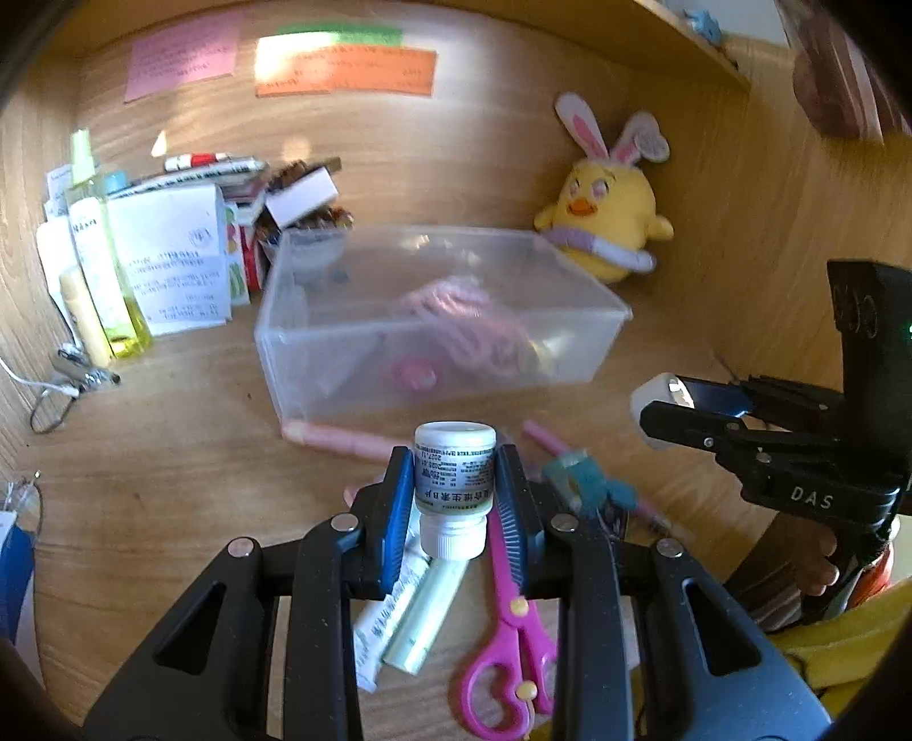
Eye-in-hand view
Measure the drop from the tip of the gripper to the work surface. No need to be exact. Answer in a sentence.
The tool tip's height over the work surface is 7 centimeters.
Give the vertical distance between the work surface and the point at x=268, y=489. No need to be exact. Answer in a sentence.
The point at x=268, y=489 is 0 centimeters above the work surface.
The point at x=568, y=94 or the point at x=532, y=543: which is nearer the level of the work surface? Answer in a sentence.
Of the point at x=568, y=94 and the point at x=532, y=543, the point at x=532, y=543 is lower.
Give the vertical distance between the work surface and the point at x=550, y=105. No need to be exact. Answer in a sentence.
Relative to the work surface, the height of the point at x=550, y=105 is 23 centimeters.
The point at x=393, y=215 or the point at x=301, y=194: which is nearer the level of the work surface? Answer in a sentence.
Of the point at x=393, y=215 and the point at x=301, y=194, the point at x=393, y=215 is lower.
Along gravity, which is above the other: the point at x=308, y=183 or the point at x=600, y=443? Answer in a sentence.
The one that's higher is the point at x=308, y=183.
